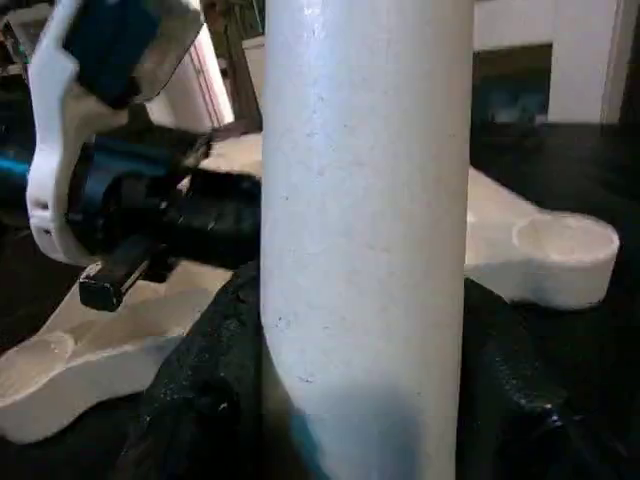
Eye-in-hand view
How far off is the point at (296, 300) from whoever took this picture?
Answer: 7.0 centimetres
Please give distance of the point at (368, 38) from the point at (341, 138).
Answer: 1.7 centimetres
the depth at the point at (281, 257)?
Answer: 7.3 centimetres
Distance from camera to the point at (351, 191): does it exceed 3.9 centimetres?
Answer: Yes
